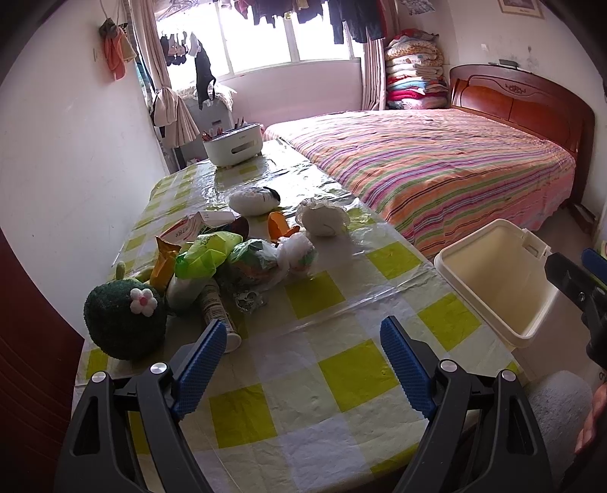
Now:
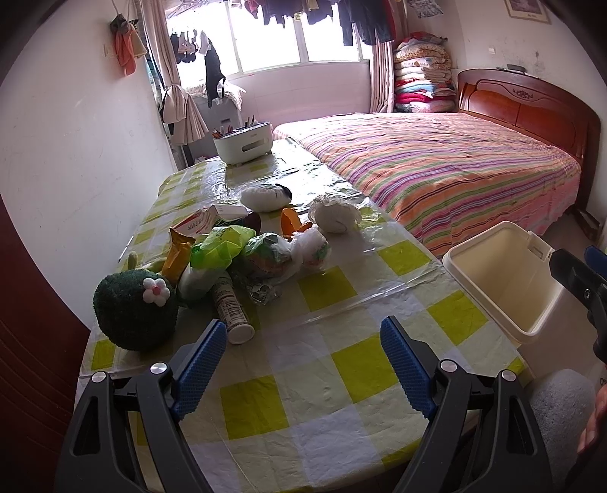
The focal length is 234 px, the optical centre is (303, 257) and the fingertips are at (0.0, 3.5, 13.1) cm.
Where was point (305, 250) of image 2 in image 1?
[291, 255]
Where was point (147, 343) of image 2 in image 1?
[137, 352]
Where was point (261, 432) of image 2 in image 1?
[250, 441]
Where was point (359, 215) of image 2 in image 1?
[347, 217]
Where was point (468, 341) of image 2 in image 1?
[460, 347]
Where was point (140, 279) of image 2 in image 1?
[127, 290]
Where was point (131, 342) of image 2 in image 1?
[121, 352]
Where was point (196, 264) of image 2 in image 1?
[180, 274]
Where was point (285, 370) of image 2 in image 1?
[273, 379]
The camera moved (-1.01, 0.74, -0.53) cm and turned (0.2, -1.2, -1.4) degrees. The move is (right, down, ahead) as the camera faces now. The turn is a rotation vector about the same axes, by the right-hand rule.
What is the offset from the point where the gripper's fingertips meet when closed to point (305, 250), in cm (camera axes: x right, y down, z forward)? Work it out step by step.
In image 1: (291, 255)
Lens distortion: small
With the camera's turn undone = (291, 255) rotated by (-0.2, 1.2, 1.4) degrees = (296, 256)
Shift in x = 296 − 305 = -9 px, too small to triangulate
Depth by eye ≈ 27.3 cm
Right of the camera = (x − centre x) × depth / focal length = (305 − 303) × 27.3 / 234 = 0.2 cm
Down from the camera = (y − centre y) × depth / focal length = (250 − 257) × 27.3 / 234 = -0.8 cm
Offset = (right, down, depth) − fingertips = (0.2, -0.8, 27.3) − (0.0, 3.5, 13.1) = (0.2, -4.3, 14.2) cm
Between the fingers? no
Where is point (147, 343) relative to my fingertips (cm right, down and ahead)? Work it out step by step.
In image 1: (137, 352)
Lens distortion: too large to triangulate
Depth by eye ≈ 20.8 cm
Right of the camera ≈ -17.7 cm
Down from the camera ≈ 9.7 cm
Offset = (right, down, depth) − fingertips = (-17.7, 9.7, 20.8) − (0.0, 3.5, 13.1) = (-17.7, 6.2, 7.7) cm
Between the fingers? no
